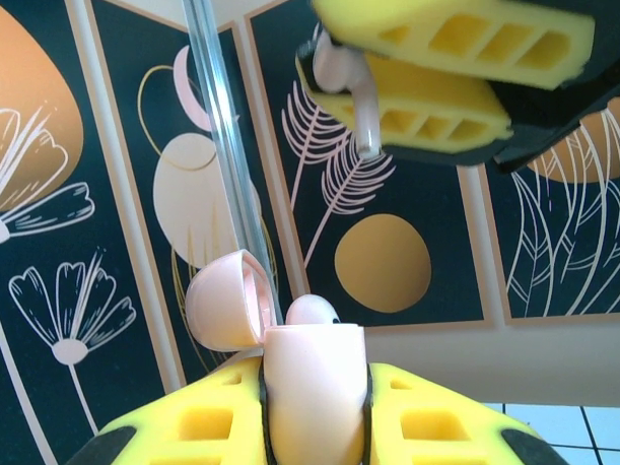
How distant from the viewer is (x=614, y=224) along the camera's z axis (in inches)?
22.14

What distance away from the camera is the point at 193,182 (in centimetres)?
71.9

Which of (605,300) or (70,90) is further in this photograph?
(605,300)

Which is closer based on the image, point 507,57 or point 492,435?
point 492,435

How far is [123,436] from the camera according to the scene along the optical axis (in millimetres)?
62

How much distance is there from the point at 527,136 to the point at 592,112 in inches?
0.80

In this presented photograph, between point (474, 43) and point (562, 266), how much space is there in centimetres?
62.2

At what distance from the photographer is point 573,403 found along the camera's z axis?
610mm

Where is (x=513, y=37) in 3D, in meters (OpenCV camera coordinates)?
(0.046, -0.044, 0.089)

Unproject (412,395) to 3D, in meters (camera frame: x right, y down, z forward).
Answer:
(0.020, 0.031, 0.077)

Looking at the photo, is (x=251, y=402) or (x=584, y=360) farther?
(x=584, y=360)

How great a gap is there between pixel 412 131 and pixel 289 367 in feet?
0.263

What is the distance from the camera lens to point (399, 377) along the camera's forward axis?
8.3cm

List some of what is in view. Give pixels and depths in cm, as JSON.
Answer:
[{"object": "pale pink charging case", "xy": [313, 398], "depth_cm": 7.4}]

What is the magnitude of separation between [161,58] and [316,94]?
69.8 cm

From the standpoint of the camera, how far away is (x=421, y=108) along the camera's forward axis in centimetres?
11.1

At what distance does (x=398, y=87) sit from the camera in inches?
4.26

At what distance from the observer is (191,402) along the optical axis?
72mm
